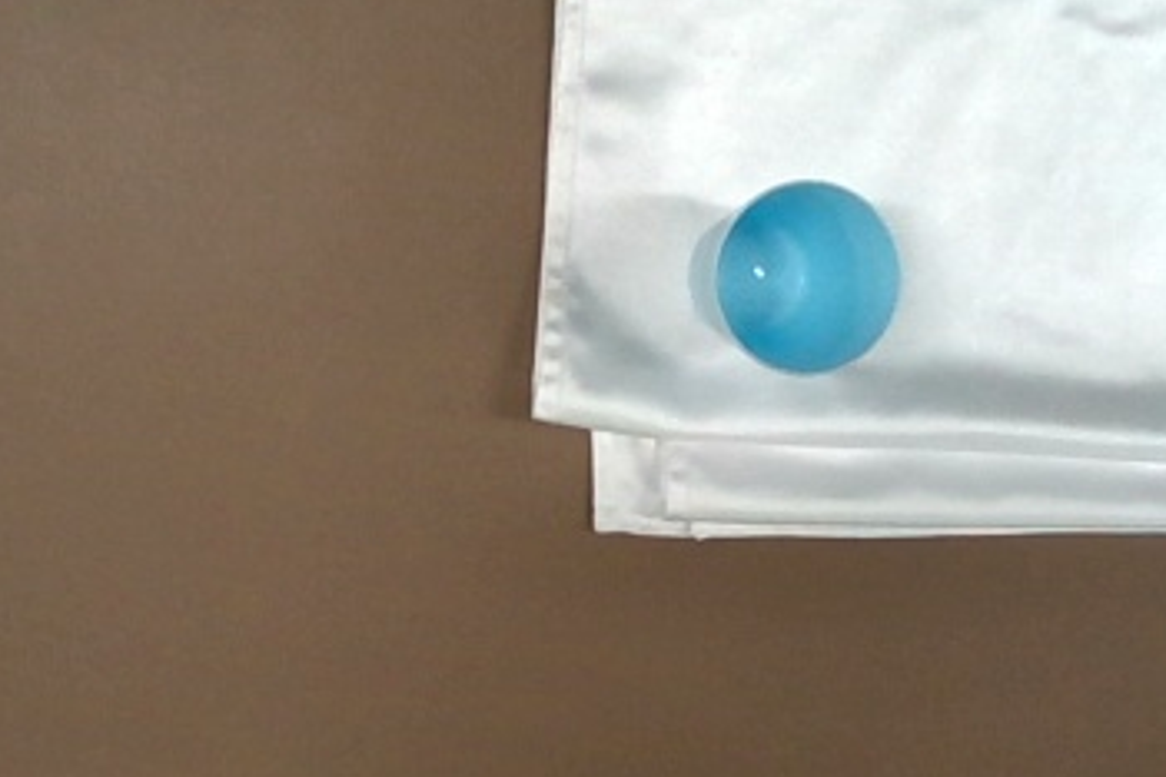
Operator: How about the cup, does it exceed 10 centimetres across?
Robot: no
